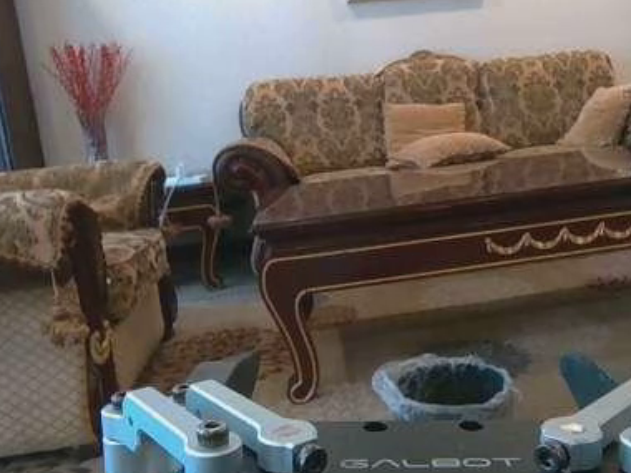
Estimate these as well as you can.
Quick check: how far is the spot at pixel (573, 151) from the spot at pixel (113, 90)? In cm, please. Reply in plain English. The spot at pixel (573, 151) and the spot at pixel (113, 90) sit about 245.9 cm from each other.
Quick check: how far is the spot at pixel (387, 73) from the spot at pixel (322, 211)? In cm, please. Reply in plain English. The spot at pixel (387, 73) and the spot at pixel (322, 211) sit about 202.1 cm from each other.
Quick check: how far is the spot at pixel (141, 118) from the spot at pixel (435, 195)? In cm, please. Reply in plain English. The spot at pixel (141, 118) and the spot at pixel (435, 195) sit about 240.4 cm from each other.
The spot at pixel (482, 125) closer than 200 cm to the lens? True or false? false
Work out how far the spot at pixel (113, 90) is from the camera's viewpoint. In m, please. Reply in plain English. From the viewpoint of this photo, the spot at pixel (113, 90) is 3.650 m away.
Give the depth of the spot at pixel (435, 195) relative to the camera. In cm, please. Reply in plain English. The estimated depth of the spot at pixel (435, 195) from the camera is 181.3 cm.
